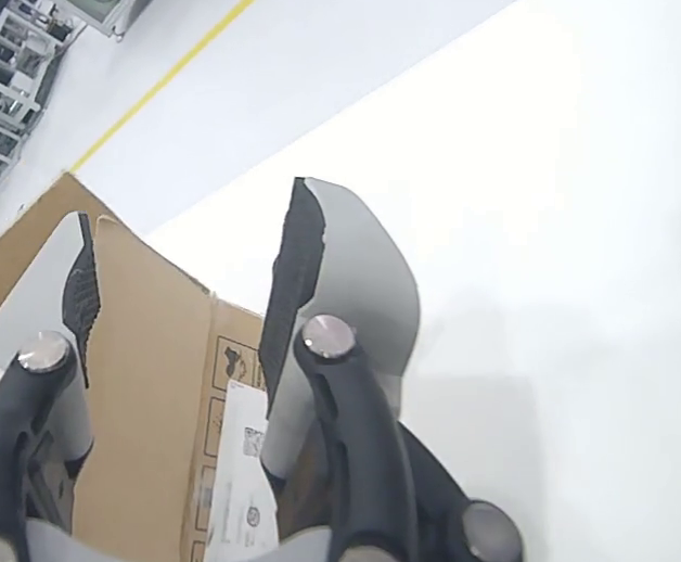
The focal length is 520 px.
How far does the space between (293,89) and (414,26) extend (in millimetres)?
466

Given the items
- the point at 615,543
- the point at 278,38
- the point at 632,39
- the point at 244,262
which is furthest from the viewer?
the point at 278,38

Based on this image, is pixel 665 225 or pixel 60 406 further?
pixel 665 225

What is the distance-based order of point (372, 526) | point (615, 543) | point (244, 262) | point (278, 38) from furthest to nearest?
point (278, 38)
point (244, 262)
point (615, 543)
point (372, 526)

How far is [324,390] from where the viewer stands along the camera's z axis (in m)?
0.084

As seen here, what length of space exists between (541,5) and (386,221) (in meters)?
0.211

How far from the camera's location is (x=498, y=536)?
0.248 ft

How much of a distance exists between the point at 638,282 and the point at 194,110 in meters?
2.184

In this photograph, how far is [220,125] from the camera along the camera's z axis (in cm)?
200.8

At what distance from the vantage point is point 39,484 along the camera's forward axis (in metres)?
0.067

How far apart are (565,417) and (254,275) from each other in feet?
1.065

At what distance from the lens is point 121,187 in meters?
2.488

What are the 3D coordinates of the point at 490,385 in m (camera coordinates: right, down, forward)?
(0.092, 0.066, 0.373)

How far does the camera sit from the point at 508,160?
1.374 feet

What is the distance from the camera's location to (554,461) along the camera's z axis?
13.21 inches

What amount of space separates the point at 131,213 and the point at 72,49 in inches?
132.66

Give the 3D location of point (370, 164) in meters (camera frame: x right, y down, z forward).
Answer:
(0.026, -0.109, 0.510)

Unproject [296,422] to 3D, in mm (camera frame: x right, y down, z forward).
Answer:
(-7, 23, 87)

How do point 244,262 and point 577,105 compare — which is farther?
point 244,262

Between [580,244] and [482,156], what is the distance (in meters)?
0.107

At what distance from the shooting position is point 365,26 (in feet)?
5.304

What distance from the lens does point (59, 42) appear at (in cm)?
469.9
